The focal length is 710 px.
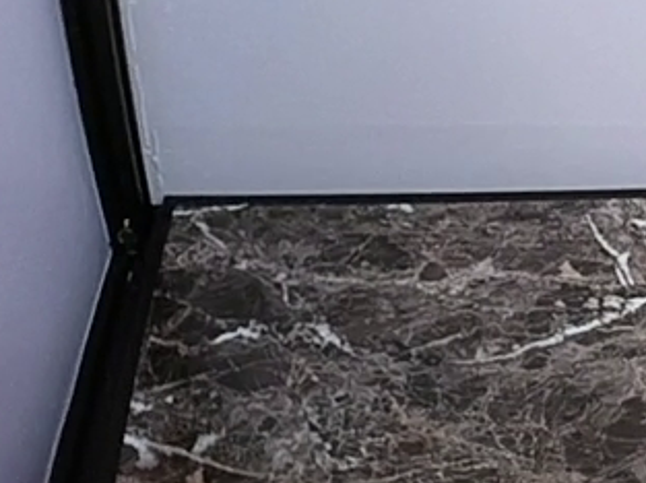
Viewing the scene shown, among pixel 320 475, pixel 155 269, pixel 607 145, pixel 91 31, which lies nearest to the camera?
pixel 320 475

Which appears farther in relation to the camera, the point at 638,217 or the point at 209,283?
the point at 638,217

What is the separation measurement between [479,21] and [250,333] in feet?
0.777

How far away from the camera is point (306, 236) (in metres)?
0.448

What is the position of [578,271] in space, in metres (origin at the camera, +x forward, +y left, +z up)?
(0.419, -0.157, -0.021)

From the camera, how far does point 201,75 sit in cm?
45.0

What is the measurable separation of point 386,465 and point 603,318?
16.0 centimetres

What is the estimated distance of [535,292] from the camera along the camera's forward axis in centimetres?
40.6

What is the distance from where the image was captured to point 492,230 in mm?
450

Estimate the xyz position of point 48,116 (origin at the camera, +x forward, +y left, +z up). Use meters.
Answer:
(0.380, 0.157, 0.068)

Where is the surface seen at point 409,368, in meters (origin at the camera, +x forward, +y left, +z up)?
(0.367, -0.045, -0.067)

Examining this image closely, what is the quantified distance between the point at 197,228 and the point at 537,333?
0.729 ft

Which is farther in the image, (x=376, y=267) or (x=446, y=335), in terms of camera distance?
(x=376, y=267)

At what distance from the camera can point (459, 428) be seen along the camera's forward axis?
0.337 m

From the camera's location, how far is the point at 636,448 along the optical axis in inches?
12.57

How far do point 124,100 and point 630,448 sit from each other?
1.198 feet

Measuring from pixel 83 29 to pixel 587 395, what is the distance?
0.356 m

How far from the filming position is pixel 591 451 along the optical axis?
32.2 centimetres

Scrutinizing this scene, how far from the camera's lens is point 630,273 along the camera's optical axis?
1.360 feet

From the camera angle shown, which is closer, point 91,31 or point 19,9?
point 19,9

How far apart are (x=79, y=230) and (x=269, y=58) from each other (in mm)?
163

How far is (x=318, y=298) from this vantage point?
0.407 meters

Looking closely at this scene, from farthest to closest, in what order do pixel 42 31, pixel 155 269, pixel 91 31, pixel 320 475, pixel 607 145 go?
pixel 607 145 → pixel 155 269 → pixel 91 31 → pixel 42 31 → pixel 320 475
